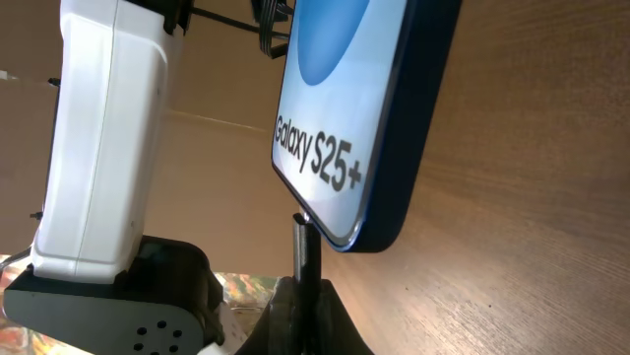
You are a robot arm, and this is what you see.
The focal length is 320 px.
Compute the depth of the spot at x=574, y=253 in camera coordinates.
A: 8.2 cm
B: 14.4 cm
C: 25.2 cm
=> C
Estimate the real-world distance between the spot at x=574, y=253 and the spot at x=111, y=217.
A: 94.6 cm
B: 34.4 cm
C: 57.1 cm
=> B
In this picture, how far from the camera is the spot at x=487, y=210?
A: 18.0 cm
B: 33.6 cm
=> B
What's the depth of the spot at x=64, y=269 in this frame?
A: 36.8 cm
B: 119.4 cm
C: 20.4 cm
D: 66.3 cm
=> C
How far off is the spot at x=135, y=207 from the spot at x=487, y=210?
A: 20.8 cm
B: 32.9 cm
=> B
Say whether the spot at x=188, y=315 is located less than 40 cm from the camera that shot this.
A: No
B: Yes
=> B
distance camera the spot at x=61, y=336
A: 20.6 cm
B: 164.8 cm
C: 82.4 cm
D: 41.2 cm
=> A
